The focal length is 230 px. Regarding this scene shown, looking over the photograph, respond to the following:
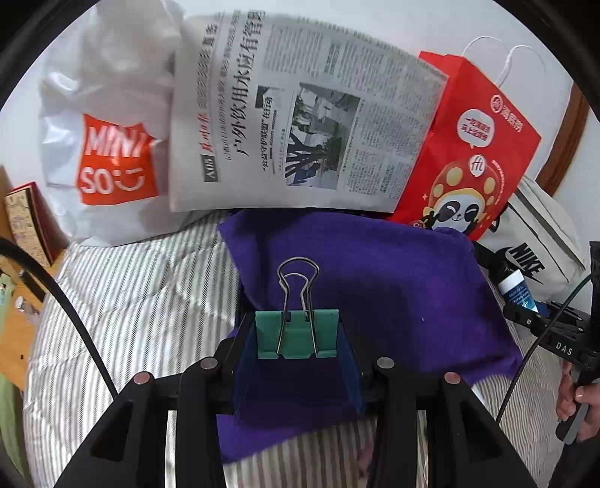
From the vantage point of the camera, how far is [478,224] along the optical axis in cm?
30.7

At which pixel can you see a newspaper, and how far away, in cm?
(300, 124), 18.8 cm

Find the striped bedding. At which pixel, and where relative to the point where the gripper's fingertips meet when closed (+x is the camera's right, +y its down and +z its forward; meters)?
[143,300], offset (-0.147, 0.004, 0.054)

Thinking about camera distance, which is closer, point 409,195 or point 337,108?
point 337,108

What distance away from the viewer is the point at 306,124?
189 millimetres

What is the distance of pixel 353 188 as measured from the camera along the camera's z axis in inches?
9.51

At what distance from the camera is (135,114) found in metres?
0.102

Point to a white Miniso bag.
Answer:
(109,150)

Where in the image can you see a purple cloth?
(394, 285)

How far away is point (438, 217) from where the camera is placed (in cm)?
28.4

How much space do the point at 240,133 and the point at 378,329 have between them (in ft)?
0.715

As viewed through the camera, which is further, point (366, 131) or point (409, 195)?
point (409, 195)

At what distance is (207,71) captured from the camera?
131mm

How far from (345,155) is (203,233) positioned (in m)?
0.181

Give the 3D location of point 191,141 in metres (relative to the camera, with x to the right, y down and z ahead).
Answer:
(-0.069, -0.079, 0.127)

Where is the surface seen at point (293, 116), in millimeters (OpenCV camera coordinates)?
(-3, -131, 182)

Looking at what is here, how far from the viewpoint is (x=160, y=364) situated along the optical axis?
153 millimetres

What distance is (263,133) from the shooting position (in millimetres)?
182

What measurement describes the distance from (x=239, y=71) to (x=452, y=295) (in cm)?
35.5

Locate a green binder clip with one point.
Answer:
[298,332]

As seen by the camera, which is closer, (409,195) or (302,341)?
(302,341)

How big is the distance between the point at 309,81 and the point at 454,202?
249 mm
